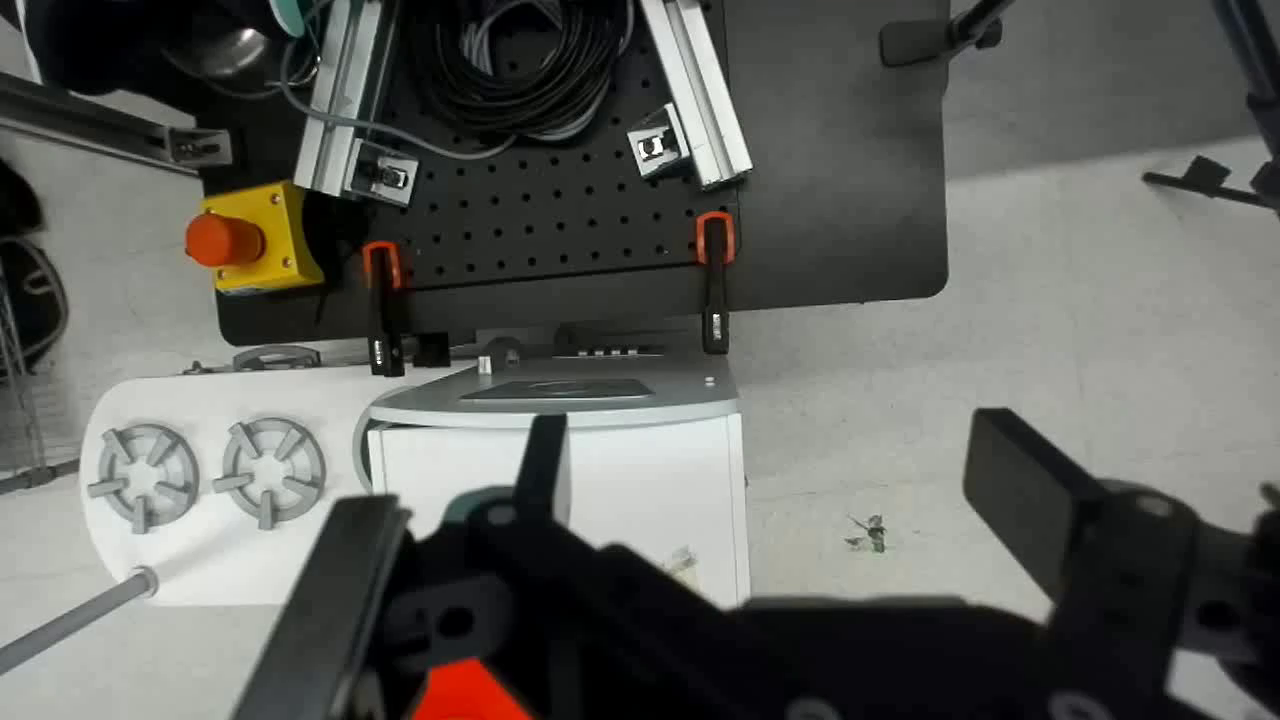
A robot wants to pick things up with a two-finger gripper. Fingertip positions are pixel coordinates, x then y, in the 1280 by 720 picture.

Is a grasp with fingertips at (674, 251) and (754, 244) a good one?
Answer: Yes

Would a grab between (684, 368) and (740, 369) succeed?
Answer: No

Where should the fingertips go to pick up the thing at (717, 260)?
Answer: [[691, 282], [737, 279]]

